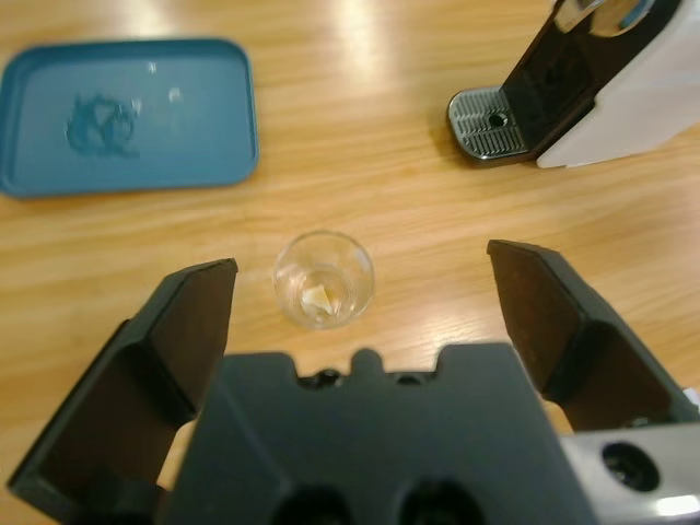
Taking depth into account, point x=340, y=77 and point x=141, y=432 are 39 cm apart.
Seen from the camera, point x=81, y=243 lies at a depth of 29 cm.
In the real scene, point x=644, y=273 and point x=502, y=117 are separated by 24 cm, point to point.
